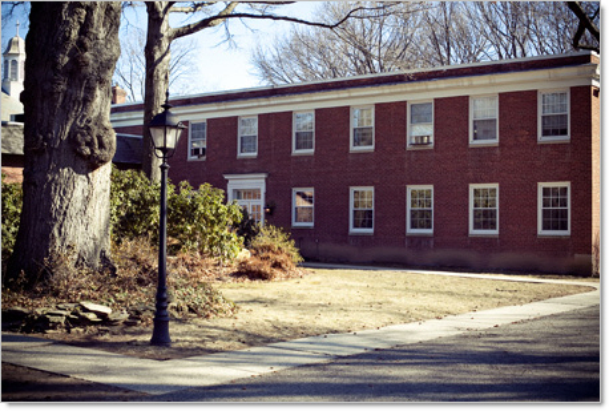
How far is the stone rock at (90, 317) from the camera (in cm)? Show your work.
Edges: (78, 313), (101, 320)
Physical span ≈ 34.7 cm
Span in the image = sqrt((101 - 78)^2 + (320 - 313)^2) = 24 px
Focal length ≈ 680 px
Distance = focal length * physical span / span in the image = 680 * 34.7 / 24 = 983.2 cm
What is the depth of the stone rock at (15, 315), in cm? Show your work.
Edges: (1, 314), (29, 313)
Physical span ≈ 41.3 cm
Span in the image = sqrt((29 - 1)^2 + (314 - 313)^2) = 28 px
Distance = focal length * physical span / span in the image = 680 * 41.3 / 28 = 1003.0 cm
